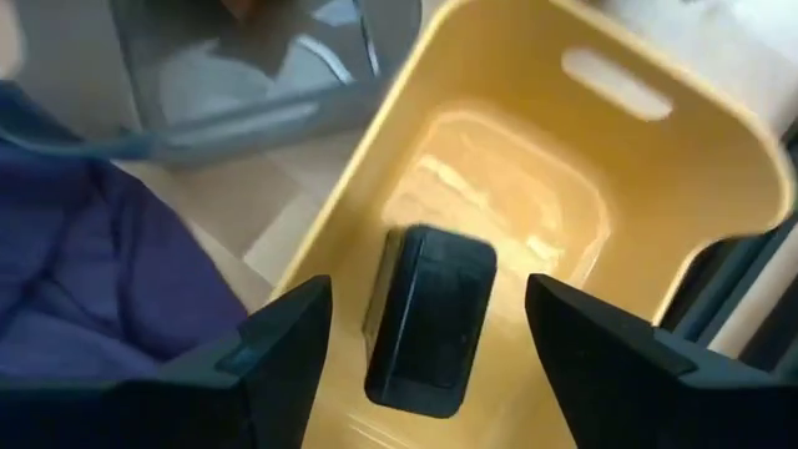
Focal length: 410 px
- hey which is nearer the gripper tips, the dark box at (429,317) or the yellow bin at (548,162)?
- The dark box
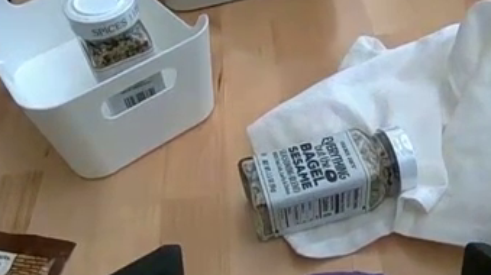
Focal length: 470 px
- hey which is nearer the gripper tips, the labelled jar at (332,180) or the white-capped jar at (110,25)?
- The labelled jar
